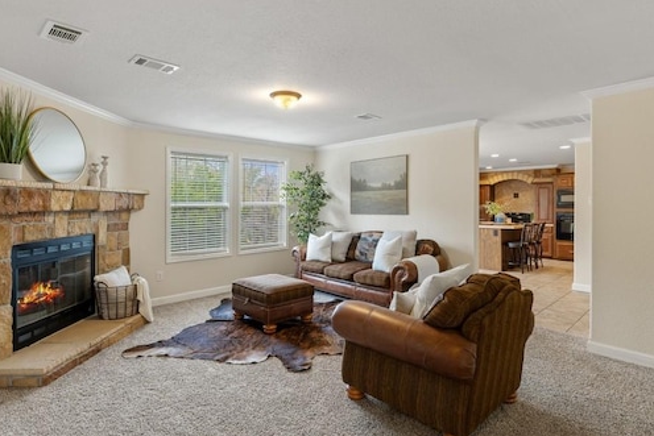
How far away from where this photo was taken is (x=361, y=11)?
2.05 metres

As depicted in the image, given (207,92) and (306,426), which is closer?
(306,426)

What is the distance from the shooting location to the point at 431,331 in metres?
2.19

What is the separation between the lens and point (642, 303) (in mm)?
3240

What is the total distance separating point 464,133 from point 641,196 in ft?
6.80

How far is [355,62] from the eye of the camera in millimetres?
2804

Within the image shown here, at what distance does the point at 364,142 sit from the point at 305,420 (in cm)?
447

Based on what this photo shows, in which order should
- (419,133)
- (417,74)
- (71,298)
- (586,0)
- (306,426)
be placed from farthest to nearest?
(419,133) → (71,298) → (417,74) → (306,426) → (586,0)

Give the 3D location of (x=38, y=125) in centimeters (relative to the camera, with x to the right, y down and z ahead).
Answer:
(-260, -84, 344)

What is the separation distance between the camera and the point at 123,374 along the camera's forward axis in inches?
119

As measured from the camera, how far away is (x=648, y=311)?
10.5 feet

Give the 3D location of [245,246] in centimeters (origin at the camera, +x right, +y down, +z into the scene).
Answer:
(-127, 45, 602)

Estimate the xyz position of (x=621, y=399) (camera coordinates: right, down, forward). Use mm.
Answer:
(2052, 1263, 2682)

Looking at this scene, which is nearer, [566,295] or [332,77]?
[332,77]

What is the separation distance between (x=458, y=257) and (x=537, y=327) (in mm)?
1179

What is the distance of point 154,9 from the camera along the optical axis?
206 cm

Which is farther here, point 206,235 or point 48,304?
point 206,235

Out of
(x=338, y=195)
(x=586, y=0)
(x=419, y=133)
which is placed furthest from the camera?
(x=338, y=195)

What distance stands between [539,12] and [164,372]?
357cm

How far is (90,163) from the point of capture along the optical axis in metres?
4.14

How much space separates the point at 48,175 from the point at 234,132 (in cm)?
239

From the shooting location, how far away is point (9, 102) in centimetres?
313

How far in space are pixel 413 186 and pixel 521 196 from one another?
22.8 ft
